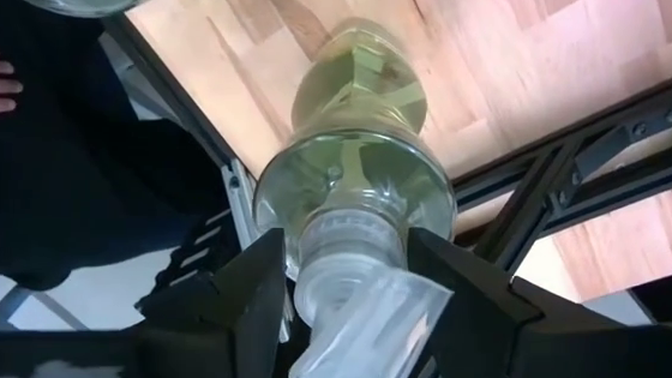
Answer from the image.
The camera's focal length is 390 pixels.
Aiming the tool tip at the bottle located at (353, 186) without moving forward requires 0.0 inches to the left and 0.5 inches up.
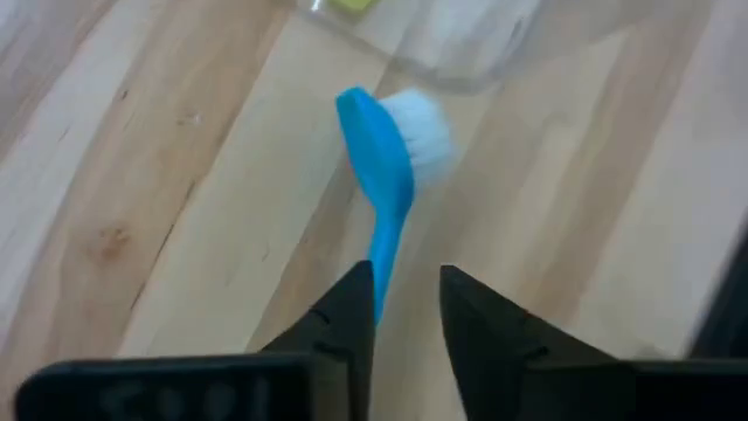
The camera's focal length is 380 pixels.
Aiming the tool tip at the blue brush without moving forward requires 0.1 inches to the left and 1.5 inches up.
